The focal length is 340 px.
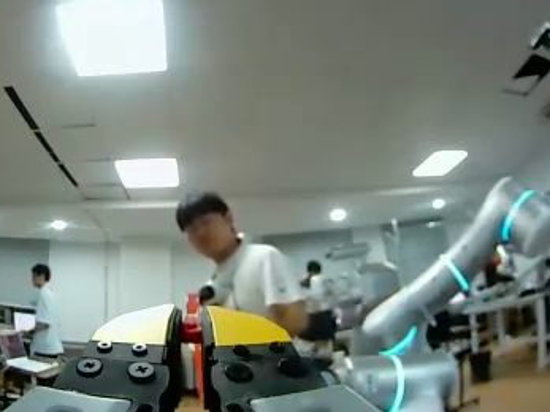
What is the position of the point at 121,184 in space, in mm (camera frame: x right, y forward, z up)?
(-1660, 3378, 212)

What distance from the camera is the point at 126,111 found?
7.327 ft

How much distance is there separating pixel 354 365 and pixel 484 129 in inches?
164.26

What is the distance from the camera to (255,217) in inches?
181.34

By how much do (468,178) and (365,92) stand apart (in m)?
3.93

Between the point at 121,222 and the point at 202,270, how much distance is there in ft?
4.75

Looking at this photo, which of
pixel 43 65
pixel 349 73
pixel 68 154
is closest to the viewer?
pixel 43 65

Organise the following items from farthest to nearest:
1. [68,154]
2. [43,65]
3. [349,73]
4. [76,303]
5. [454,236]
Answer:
[454,236], [76,303], [68,154], [349,73], [43,65]

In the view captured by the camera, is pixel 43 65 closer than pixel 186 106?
Yes

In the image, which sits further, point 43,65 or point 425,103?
point 425,103

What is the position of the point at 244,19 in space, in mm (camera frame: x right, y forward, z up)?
(-129, 1668, 1032)

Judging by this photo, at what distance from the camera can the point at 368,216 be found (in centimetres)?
540.7

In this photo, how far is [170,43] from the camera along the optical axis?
172.7cm

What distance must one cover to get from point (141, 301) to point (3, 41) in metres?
4.17

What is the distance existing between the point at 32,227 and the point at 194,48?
398.9cm

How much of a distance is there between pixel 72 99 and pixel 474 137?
4416mm

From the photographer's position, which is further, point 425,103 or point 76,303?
point 76,303

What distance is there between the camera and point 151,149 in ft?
9.27

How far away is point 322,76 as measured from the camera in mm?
2273

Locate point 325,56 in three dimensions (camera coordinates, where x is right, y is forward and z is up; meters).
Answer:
(0.374, 2.069, 0.971)

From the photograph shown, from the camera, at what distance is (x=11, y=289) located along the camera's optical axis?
162.39 inches

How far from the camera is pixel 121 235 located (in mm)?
4705

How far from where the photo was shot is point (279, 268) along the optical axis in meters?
1.07
